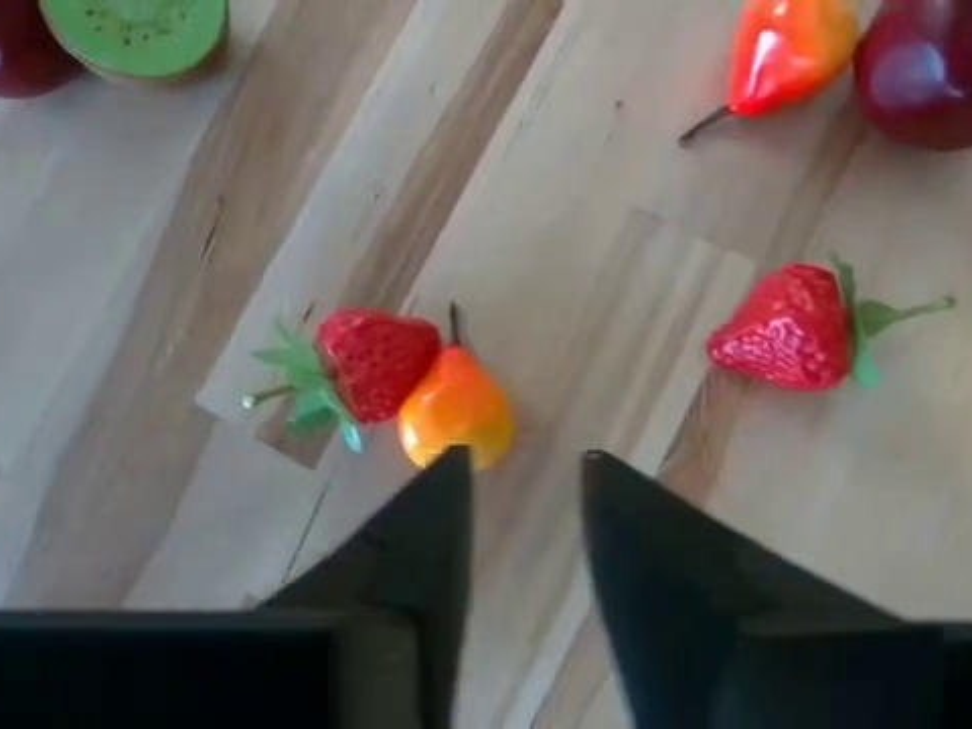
Operator question: is the small orange fruit seen at (456, 414) on the right of the gripper? Answer yes or no.
=> no
With respect to the gripper, is the strawberry seen at (367, 363) located on the left or on the right? Tell me briefly.
=> Left, judging by the image.
Would the small orange fruit seen at (456, 414) remain out ahead of the end effector after it moves 7.1 cm forward? Answer yes or no.
=> no
Range to the strawberry seen at (367, 363)? Answer in a sentence.
=> The camera is 17.0 cm from the strawberry seen at (367, 363).
